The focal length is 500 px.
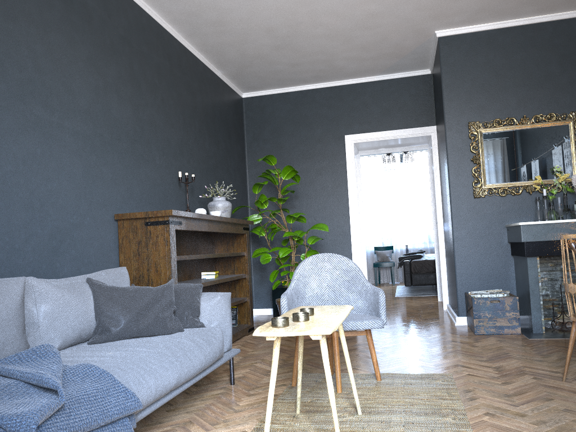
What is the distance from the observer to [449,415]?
2410 millimetres

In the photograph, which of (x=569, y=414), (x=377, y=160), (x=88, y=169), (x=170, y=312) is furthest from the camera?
(x=377, y=160)

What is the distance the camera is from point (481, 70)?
5040 mm

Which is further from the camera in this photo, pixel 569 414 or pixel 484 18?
pixel 484 18

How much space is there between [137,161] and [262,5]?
1.78m

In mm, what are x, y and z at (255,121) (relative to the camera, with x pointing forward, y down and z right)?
(6762, -1393, -439)

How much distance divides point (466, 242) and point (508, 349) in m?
1.44

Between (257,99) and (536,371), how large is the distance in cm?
490

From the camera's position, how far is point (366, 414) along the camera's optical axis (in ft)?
8.18

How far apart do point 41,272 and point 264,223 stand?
13.1ft

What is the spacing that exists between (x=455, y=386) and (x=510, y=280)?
7.85 ft

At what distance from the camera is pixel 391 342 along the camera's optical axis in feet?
14.0

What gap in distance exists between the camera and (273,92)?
671cm

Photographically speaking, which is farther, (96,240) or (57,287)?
(96,240)

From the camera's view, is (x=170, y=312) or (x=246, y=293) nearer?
(x=170, y=312)

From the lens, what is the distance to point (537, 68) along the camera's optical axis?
4.92m

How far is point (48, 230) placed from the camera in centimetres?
292

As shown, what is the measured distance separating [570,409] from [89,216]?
299 cm

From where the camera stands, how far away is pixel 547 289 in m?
4.79

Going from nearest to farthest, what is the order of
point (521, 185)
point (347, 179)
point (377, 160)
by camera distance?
point (521, 185) < point (347, 179) < point (377, 160)

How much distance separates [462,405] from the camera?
8.36 ft

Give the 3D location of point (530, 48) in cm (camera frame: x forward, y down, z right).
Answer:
(494, -174, 241)

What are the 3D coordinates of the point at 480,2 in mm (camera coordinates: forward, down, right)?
(4553, -2021, 1753)
